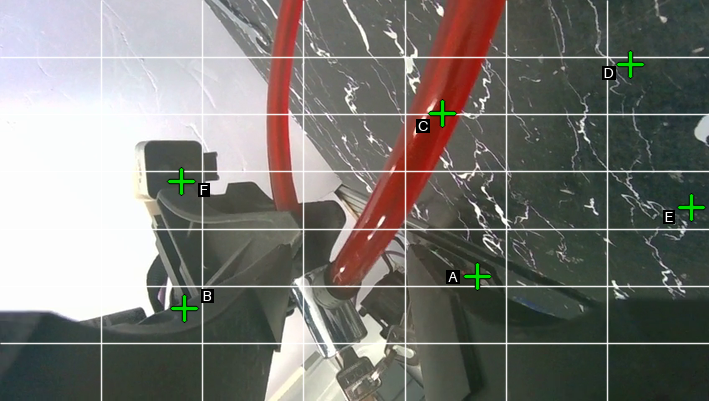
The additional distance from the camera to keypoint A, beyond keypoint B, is 0.42 meters.
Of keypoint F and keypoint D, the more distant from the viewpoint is keypoint F.
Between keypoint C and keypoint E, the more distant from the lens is keypoint E.
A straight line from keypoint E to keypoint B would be 0.24 meters long.
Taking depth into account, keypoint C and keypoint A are 0.46 meters apart.
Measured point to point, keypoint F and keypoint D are 0.28 meters apart.
